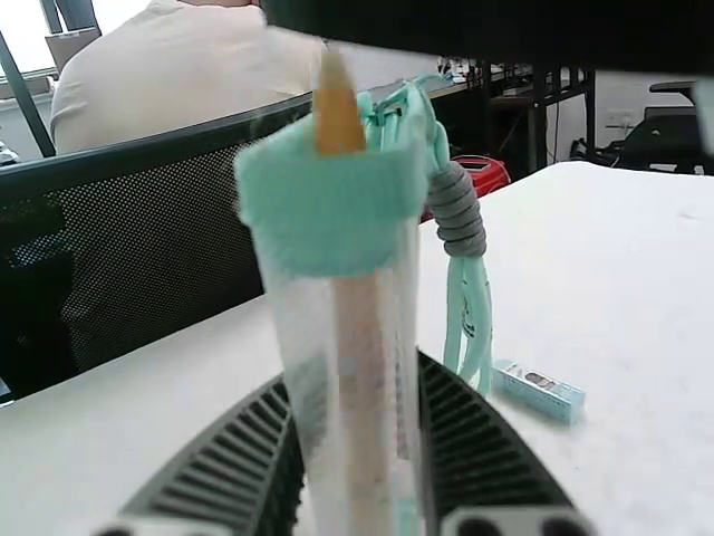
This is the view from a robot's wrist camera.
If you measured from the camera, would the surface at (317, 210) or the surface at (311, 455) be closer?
The surface at (317, 210)
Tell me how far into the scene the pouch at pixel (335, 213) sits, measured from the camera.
Approximately 0.078 m
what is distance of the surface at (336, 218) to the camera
Approximately 0.078 m
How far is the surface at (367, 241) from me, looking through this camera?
Approximately 0.081 m
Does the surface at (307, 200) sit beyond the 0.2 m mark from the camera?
No
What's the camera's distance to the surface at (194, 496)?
Approximately 0.088 m
